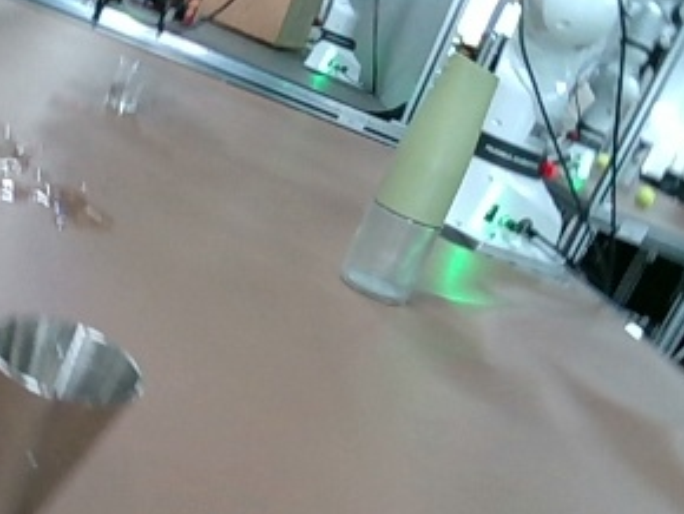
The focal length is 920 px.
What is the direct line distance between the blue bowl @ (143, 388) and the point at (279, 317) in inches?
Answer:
I don't see the blue bowl anywhere in the frame.
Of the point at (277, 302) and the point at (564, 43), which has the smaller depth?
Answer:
The point at (277, 302).
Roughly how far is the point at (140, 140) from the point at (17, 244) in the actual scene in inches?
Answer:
19.4 in.
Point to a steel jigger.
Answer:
(10, 508)
